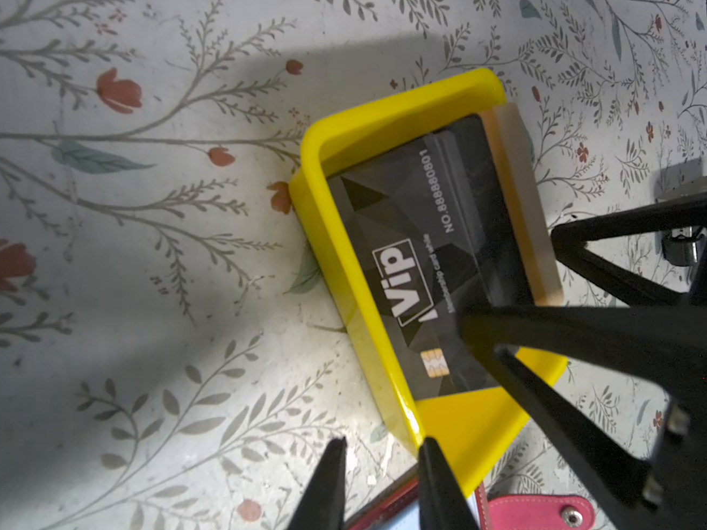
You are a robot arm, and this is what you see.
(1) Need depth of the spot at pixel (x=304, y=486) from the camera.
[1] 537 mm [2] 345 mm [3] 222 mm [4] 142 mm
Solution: 4
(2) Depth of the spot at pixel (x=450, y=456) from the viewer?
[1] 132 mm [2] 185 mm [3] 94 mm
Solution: 1
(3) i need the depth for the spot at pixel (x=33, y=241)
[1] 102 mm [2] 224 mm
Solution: 1
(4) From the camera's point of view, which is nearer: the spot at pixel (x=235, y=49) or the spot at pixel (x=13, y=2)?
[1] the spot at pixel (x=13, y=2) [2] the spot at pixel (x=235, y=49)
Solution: 1
